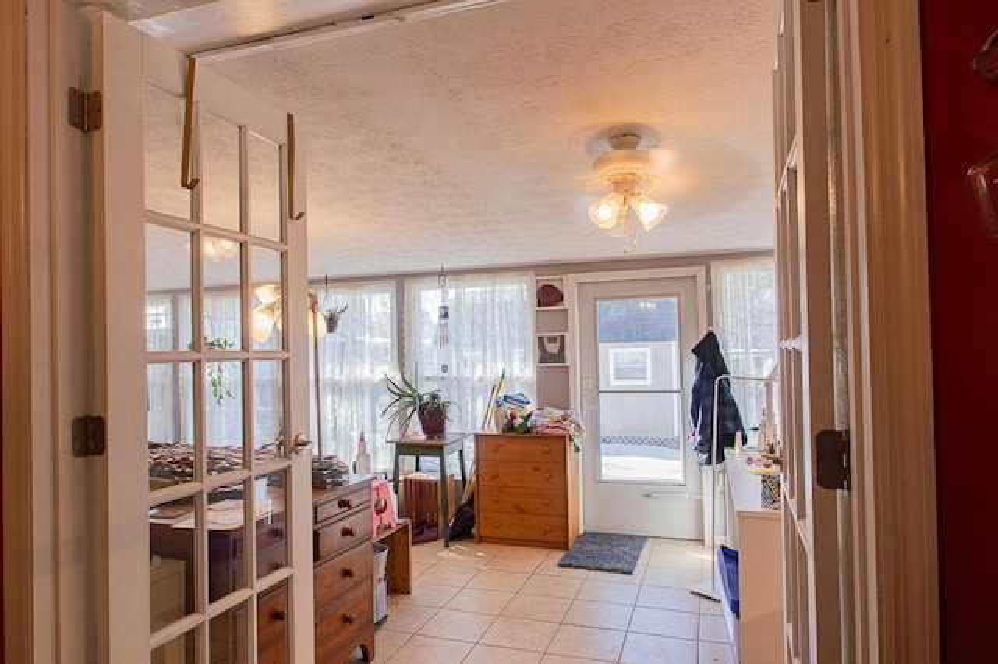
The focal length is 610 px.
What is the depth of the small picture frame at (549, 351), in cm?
493.4
